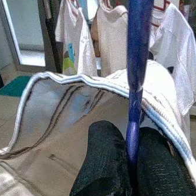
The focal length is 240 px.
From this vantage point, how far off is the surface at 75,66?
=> 98.6 cm
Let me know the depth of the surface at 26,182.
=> 17.3 cm
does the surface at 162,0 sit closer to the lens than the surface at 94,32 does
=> yes
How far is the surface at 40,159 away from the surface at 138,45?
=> 11.9 cm
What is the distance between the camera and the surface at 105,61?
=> 86.4 cm
